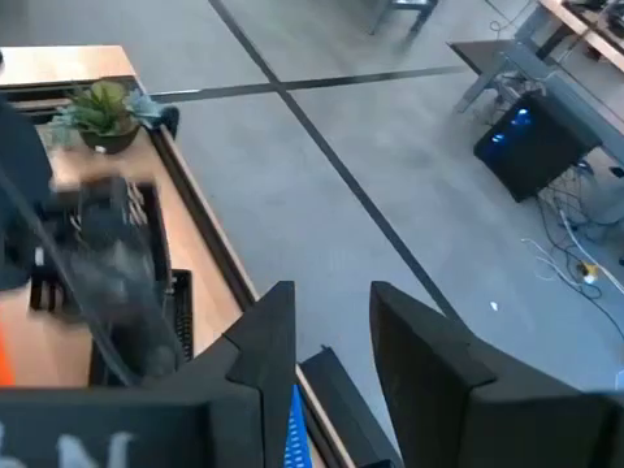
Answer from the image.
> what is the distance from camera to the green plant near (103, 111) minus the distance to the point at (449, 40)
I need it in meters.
-3.20 metres
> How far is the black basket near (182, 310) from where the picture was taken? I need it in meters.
0.54 metres
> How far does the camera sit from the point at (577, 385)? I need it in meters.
1.94 metres
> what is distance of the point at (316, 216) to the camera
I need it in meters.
1.96 metres
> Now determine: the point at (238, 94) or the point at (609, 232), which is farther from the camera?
the point at (609, 232)
